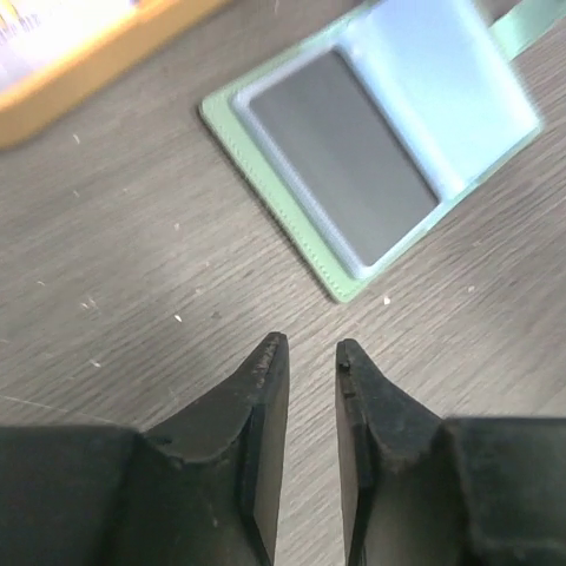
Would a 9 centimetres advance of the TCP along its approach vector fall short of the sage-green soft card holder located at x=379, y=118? yes
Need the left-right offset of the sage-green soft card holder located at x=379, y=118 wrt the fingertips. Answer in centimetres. right: 3.0 centimetres
